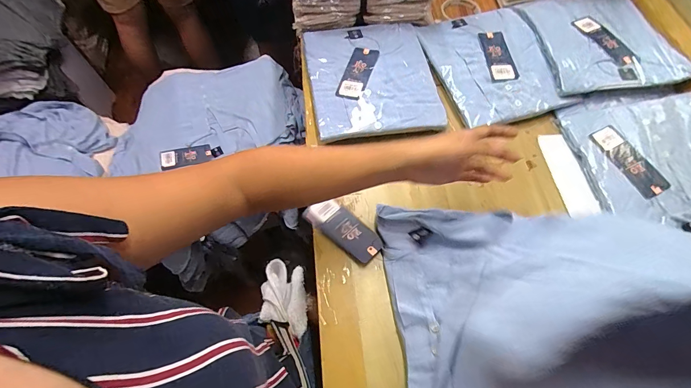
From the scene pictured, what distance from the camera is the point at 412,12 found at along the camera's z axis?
634mm

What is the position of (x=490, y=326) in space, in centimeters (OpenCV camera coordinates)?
(9.5, 8.7, 22.1)

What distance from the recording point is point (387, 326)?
426 millimetres

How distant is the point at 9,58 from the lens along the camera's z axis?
3.732 feet

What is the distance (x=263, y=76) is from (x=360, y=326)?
2.378ft

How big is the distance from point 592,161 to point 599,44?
23.1 cm

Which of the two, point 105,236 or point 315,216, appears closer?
point 105,236

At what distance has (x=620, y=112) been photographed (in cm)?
52.8

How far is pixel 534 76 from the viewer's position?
0.569 meters

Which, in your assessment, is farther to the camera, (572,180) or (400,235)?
(572,180)

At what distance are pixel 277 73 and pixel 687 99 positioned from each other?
85.0 centimetres

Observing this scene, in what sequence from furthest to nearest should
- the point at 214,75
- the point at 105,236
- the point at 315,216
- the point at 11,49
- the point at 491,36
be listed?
1. the point at 11,49
2. the point at 214,75
3. the point at 491,36
4. the point at 315,216
5. the point at 105,236

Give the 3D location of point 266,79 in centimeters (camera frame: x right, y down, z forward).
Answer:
(-21.0, -30.6, 89.9)

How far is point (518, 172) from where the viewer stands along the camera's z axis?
521mm

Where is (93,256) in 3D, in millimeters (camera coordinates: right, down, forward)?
(-137, 34, 183)

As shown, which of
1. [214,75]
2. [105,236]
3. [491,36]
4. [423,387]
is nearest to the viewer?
[105,236]

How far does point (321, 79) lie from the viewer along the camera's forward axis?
58.0 cm

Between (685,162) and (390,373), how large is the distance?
1.727 feet

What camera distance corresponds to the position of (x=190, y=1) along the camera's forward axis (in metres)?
1.408

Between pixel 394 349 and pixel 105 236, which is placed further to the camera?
pixel 394 349

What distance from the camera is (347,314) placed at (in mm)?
429

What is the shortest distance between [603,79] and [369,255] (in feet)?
1.592

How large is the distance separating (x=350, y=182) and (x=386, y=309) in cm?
17.7
